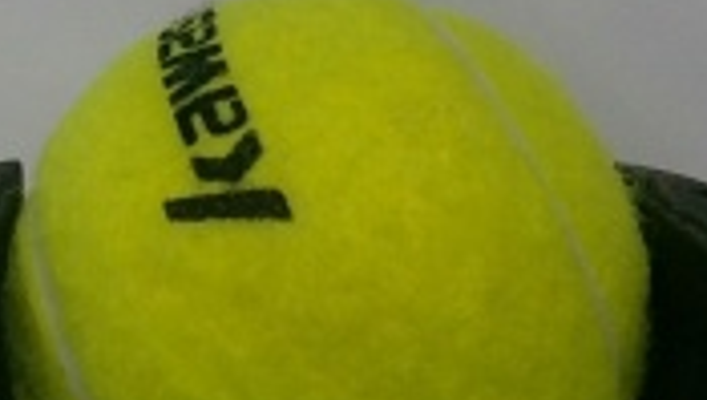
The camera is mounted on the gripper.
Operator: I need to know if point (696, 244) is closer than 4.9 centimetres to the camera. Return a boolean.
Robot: false
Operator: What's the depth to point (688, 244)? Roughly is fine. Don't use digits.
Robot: nine centimetres
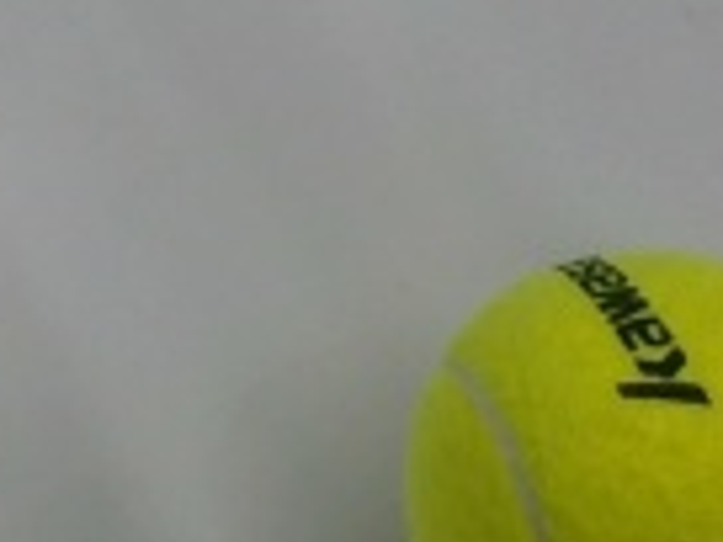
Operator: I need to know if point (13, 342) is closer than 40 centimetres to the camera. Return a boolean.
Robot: true
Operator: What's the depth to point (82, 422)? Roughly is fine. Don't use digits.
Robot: twenty centimetres
